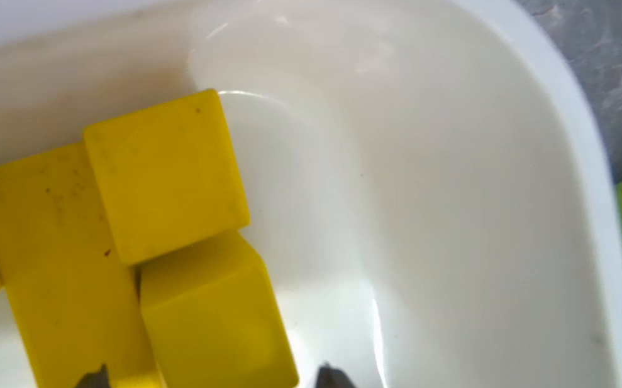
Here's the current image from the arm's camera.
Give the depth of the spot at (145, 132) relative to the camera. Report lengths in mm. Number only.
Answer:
87
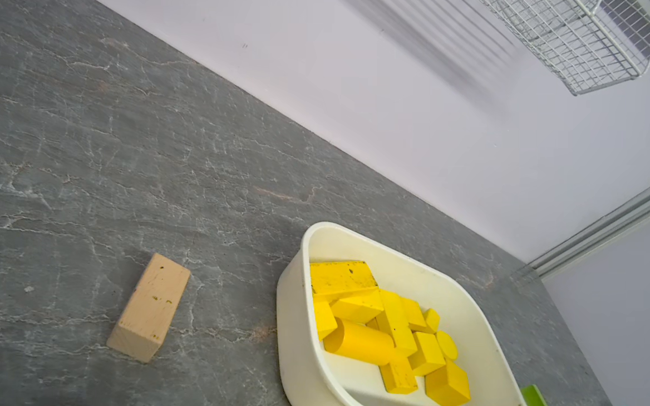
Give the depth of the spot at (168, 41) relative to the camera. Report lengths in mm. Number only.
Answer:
524
